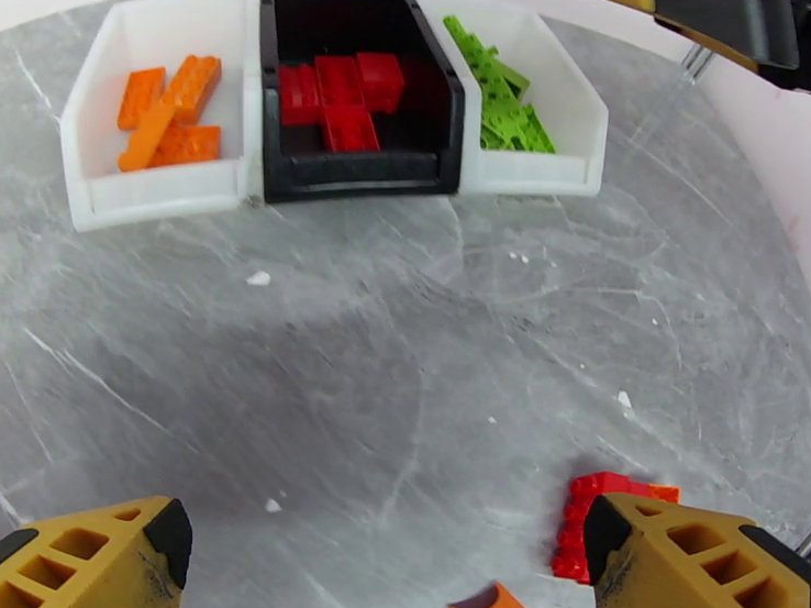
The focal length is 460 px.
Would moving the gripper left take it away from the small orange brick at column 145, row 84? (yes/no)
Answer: no
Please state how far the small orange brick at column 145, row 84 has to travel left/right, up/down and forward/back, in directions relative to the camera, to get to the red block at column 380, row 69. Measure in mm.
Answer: right by 186 millimeters; up by 3 millimeters; forward by 22 millimeters
